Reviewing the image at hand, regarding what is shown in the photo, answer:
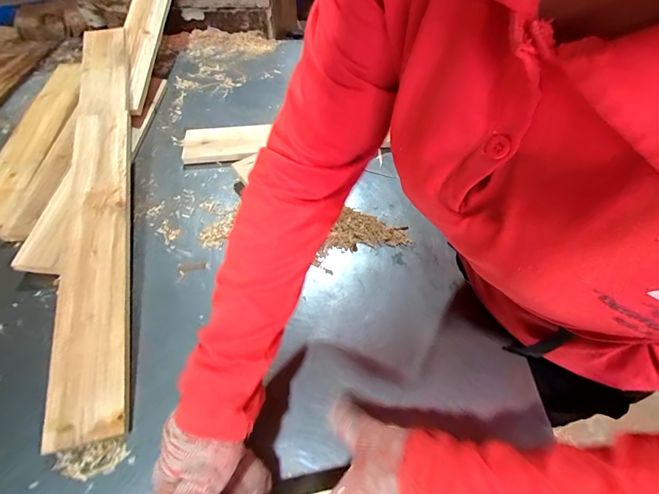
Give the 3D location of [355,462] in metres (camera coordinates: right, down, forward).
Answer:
(0.020, 0.166, 0.261)

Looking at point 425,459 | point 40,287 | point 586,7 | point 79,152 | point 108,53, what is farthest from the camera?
point 108,53

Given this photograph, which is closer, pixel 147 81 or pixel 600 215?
pixel 600 215

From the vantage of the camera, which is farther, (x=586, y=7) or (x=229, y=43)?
(x=229, y=43)

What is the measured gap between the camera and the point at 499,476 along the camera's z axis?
208 millimetres

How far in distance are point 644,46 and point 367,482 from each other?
11.03 inches

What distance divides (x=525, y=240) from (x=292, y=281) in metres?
0.189

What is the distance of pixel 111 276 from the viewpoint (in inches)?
17.35

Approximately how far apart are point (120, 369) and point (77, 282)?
0.139 meters

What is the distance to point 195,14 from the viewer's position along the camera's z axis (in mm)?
859

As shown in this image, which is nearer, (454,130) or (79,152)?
(454,130)

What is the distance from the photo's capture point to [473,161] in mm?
196

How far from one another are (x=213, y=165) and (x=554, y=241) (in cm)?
57.5

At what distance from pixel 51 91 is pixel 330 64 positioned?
2.646ft

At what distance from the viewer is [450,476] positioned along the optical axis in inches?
8.47

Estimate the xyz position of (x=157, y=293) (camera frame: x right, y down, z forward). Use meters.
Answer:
(-0.231, 0.063, 0.456)

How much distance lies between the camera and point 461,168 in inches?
7.88

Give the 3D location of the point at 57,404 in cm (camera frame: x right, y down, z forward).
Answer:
(-29.3, 17.0, 36.6)

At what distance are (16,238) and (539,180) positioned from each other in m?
0.669

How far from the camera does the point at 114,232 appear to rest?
1.548 feet

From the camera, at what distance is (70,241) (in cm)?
47.3

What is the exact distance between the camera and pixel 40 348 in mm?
421

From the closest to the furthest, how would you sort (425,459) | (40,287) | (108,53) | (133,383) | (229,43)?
(425,459) → (133,383) → (40,287) → (108,53) → (229,43)
